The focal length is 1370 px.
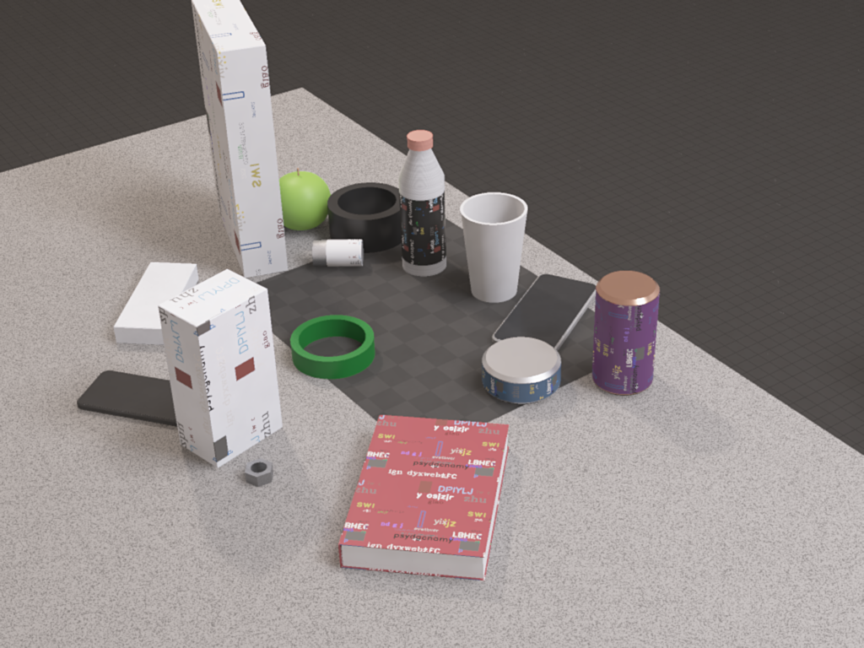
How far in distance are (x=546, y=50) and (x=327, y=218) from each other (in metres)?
2.354

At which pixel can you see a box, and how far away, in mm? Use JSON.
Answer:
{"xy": [221, 366], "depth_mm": 1336}

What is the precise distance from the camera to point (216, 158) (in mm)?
1746

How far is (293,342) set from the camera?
1529mm

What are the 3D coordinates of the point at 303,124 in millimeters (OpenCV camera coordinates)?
(-195, -302, 2069)

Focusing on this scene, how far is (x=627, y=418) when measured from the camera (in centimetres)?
143.7

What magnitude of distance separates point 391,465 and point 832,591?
1.398 ft

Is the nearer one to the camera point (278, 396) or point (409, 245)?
point (278, 396)

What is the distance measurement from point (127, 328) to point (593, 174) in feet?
6.460

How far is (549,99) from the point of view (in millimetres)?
3733

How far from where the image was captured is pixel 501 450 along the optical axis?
4.430 ft

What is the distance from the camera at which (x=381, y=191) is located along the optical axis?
1786mm

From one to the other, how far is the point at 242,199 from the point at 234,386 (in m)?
0.350

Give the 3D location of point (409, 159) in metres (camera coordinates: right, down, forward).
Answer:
(-0.027, -0.195, 1.620)

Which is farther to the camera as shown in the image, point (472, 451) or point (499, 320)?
point (499, 320)

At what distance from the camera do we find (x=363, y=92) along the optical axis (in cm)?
380.7

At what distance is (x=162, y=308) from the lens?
1322 millimetres

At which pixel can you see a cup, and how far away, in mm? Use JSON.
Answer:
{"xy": [494, 244], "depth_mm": 1578}
